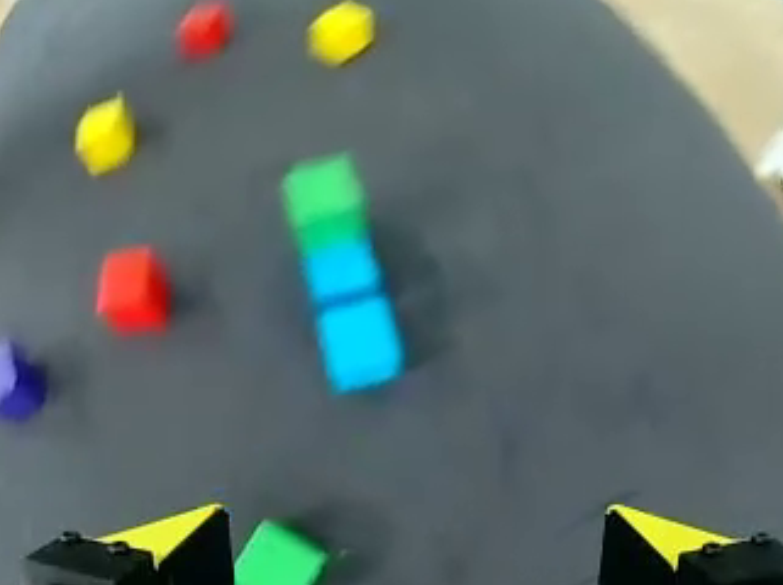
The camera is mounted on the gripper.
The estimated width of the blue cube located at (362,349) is 3.5 centimeters.
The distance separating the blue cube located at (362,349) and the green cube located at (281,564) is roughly 10.0 centimeters.
